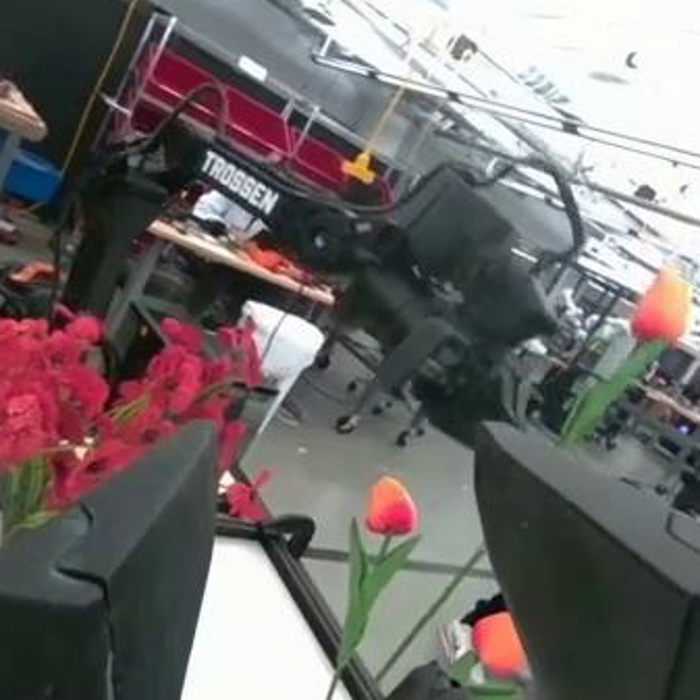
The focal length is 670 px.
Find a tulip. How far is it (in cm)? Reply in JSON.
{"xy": [391, 512], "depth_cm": 48.8}
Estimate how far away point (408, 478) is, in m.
4.035
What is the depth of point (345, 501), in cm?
329.9
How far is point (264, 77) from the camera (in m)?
4.610
